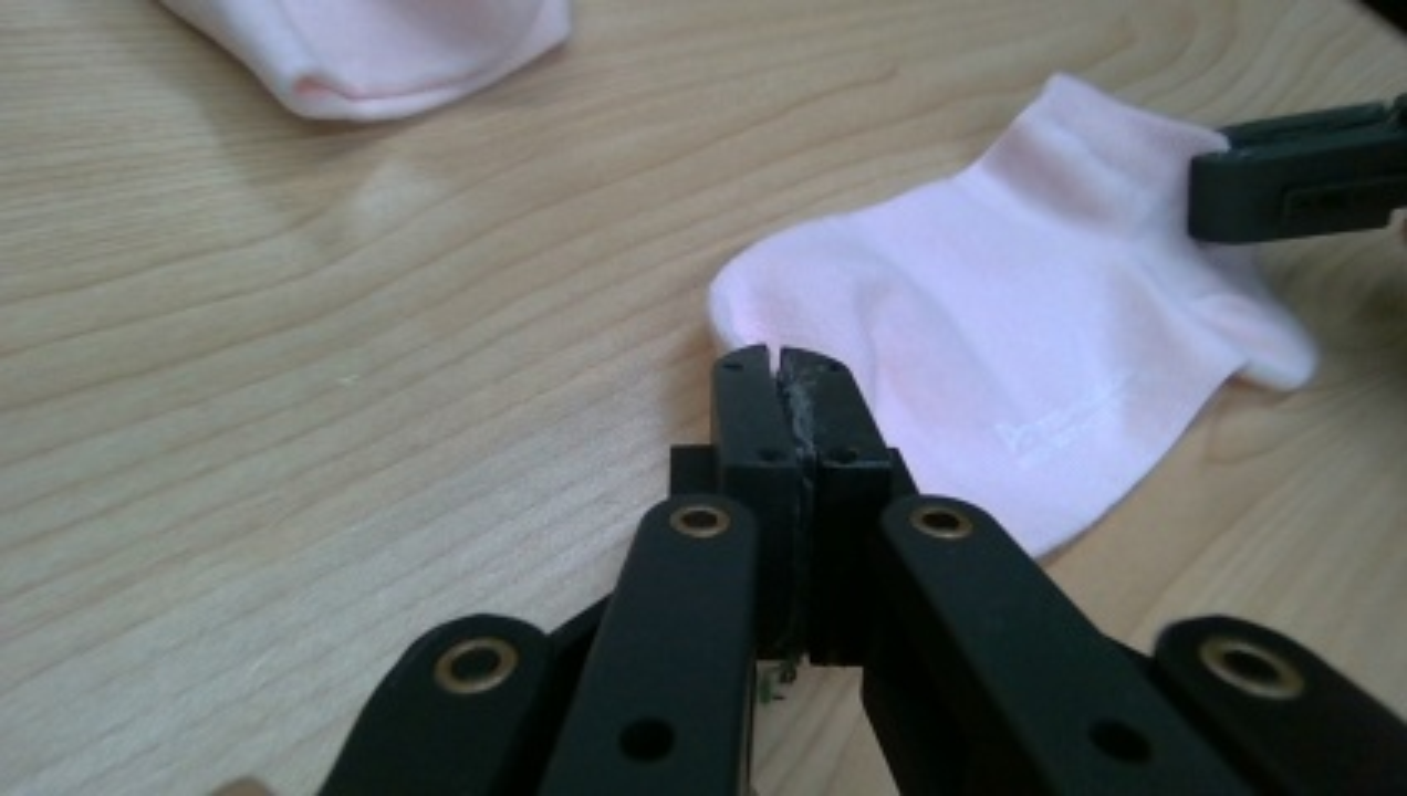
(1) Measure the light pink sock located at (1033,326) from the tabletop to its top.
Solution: It stands 0.8 inches high.
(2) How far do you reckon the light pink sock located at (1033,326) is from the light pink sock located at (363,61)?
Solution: ~5.8 inches
